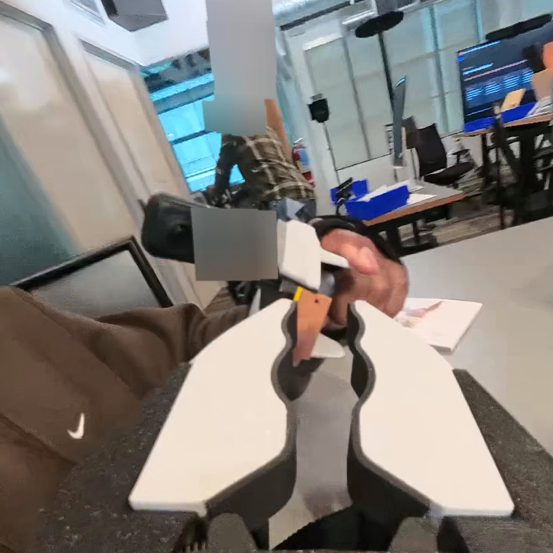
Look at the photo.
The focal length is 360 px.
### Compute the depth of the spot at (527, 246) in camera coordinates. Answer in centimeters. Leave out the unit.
65.4

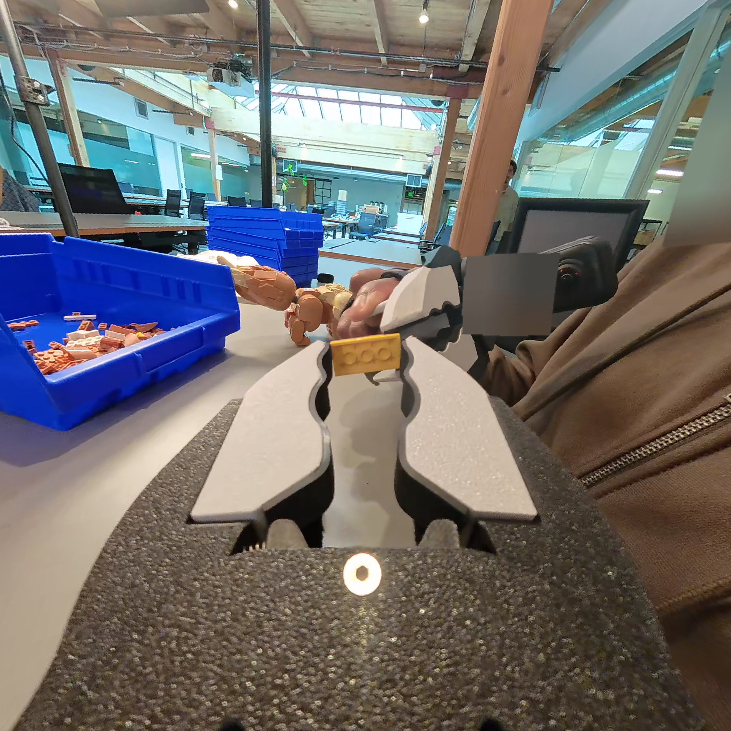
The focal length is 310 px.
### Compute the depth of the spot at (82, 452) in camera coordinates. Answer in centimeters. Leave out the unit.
22.0

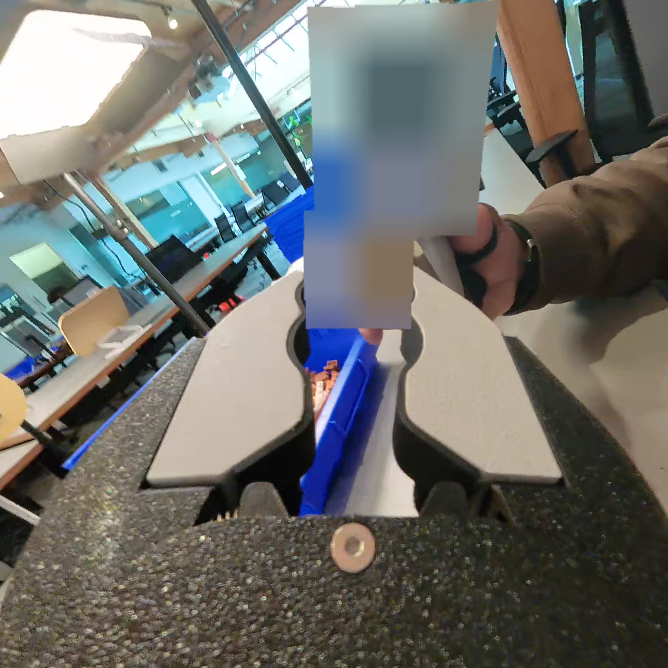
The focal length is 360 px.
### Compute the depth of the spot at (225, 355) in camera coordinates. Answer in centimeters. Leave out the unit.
9.0

